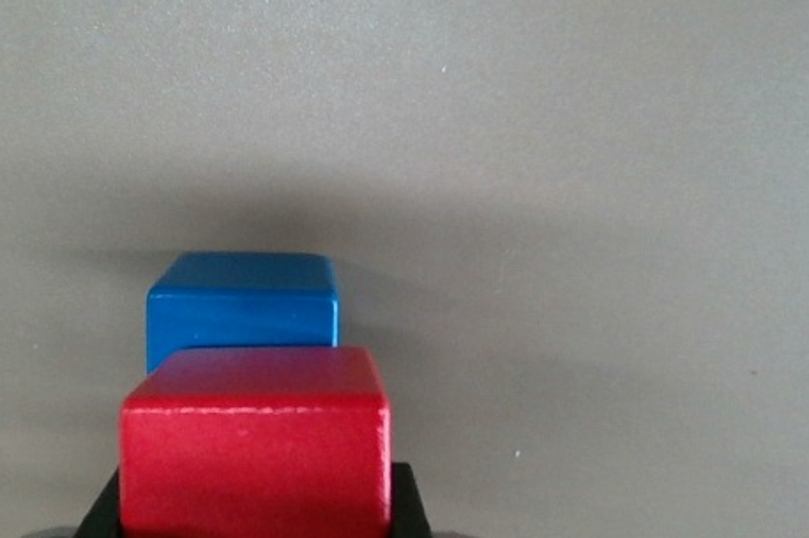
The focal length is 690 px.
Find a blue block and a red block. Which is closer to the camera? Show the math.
Blue block: pixel (214, 298), depth: about 17.4 cm
Red block: pixel (253, 477), depth: about 12.7 cm
Comparison: 12.7 < 17.4
Answer: red block
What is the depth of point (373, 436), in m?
0.129
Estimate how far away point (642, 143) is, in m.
0.215
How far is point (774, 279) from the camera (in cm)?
22.5
